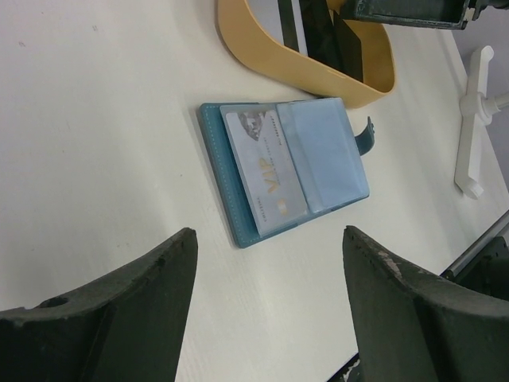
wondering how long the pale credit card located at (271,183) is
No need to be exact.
9 cm

